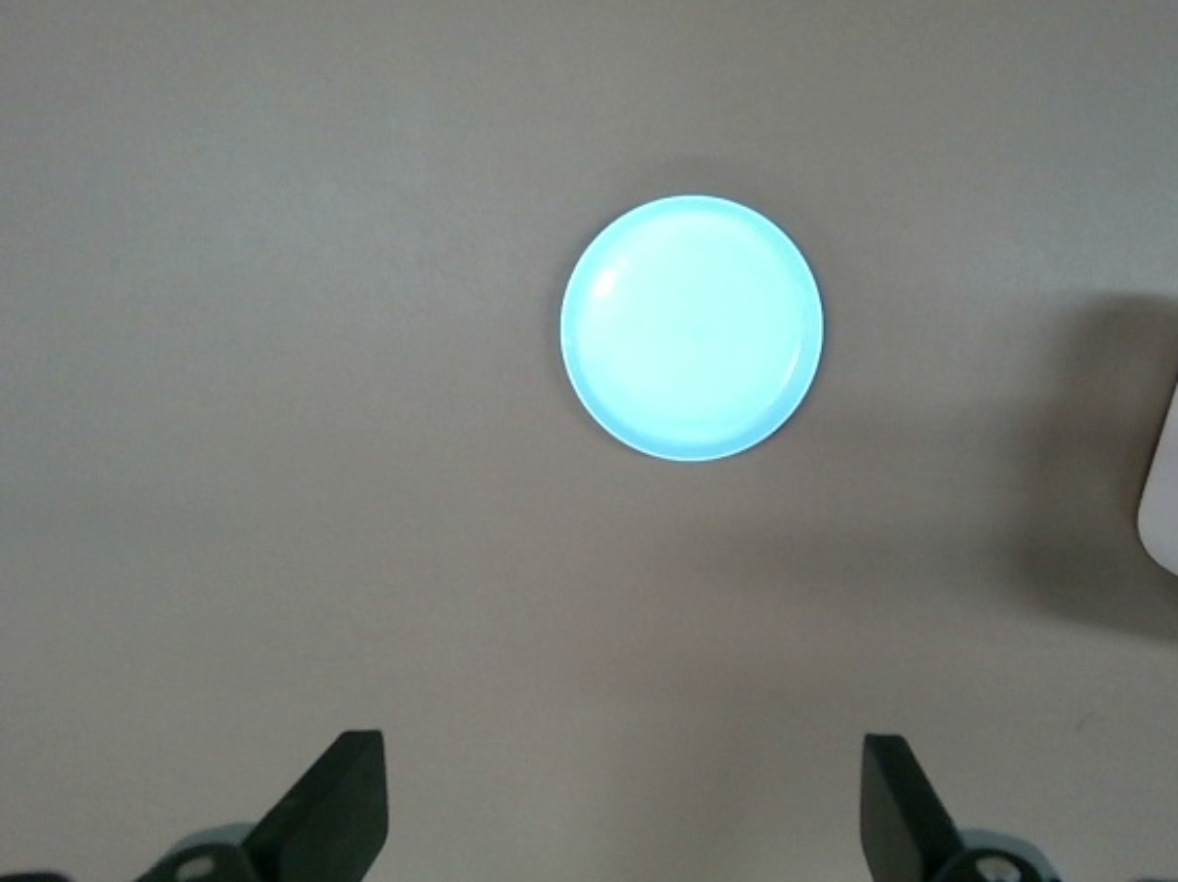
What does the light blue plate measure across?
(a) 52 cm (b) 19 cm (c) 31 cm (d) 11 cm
b
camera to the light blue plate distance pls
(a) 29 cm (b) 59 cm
b
